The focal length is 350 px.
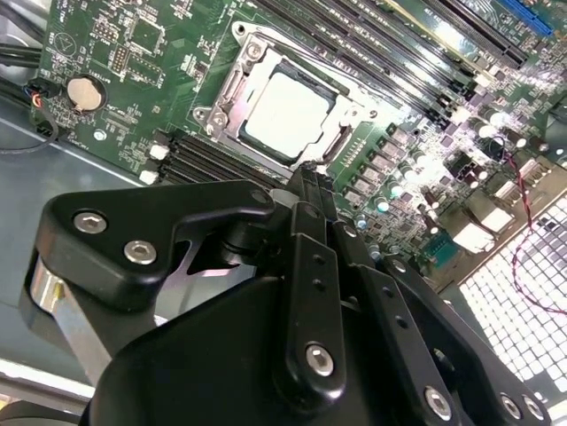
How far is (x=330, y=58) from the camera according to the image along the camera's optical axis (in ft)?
0.66

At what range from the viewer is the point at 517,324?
0.20 meters

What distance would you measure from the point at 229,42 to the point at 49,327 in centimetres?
17.5

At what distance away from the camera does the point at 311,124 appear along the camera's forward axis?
0.714ft

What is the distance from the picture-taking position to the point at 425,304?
10.2cm

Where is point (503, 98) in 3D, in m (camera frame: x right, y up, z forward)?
(0.137, 0.070, 0.214)

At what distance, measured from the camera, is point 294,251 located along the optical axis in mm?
91

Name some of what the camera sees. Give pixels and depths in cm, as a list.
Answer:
- cpu (283,110): 21.3 cm

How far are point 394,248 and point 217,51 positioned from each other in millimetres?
190

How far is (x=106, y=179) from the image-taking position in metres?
0.23

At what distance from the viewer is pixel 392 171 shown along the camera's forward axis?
242 millimetres

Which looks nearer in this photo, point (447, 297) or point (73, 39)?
point (73, 39)

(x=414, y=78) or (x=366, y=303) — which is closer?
(x=366, y=303)

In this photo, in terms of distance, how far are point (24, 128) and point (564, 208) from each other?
33.7 centimetres

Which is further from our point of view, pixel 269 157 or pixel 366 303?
pixel 269 157

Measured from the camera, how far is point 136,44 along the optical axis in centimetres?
20.2

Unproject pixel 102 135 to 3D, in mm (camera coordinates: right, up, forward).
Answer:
(-118, 50, 229)

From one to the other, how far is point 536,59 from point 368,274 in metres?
0.20
